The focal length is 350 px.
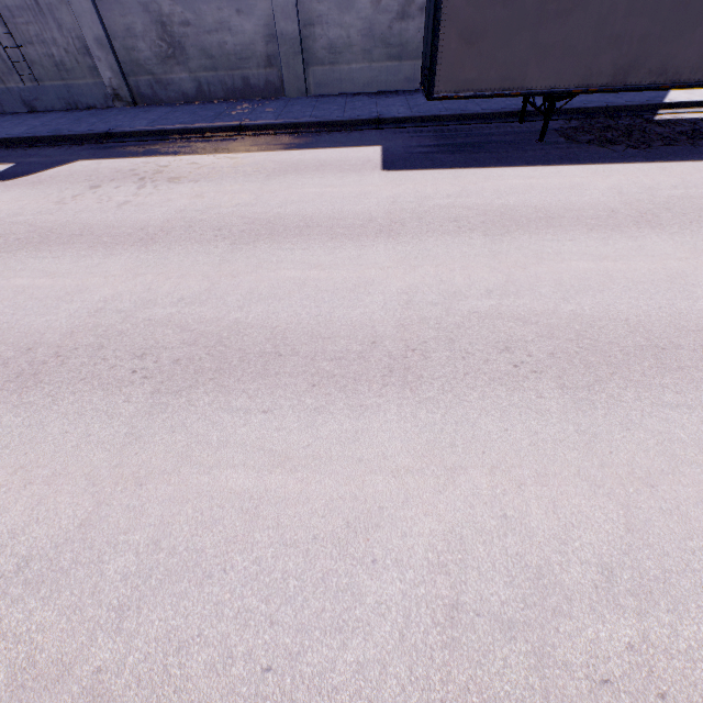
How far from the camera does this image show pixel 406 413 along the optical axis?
13.2ft

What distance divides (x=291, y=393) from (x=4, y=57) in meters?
22.4

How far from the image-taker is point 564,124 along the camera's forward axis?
1169 centimetres

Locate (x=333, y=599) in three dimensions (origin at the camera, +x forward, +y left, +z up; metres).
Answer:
(2.83, 0.15, -1.99)

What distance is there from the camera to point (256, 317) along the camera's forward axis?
5383 millimetres

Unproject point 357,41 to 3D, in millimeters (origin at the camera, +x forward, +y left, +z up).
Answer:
(14586, -251, 12877)

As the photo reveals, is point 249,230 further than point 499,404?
Yes

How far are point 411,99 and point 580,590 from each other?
16.8 metres

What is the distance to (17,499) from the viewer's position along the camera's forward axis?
3549 millimetres

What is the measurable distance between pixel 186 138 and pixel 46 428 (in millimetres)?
12463

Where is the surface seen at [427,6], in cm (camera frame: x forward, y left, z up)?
(984, -214, 967)

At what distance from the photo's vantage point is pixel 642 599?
2.73 m

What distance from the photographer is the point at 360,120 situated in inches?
495

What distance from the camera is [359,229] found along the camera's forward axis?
7246mm

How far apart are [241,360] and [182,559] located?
2.39m

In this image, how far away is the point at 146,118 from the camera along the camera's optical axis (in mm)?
14367

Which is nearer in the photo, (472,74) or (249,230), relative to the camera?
(249,230)

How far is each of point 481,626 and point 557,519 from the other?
45.6 inches

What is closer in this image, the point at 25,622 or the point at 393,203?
the point at 25,622

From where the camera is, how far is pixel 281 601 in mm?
2836

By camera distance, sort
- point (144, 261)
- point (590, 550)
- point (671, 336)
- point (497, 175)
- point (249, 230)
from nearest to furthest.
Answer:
point (590, 550), point (671, 336), point (144, 261), point (249, 230), point (497, 175)

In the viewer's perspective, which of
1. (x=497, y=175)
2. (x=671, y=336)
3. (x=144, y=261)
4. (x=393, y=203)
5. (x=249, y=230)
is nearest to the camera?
(x=671, y=336)

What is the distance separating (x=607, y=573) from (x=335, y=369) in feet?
10.7
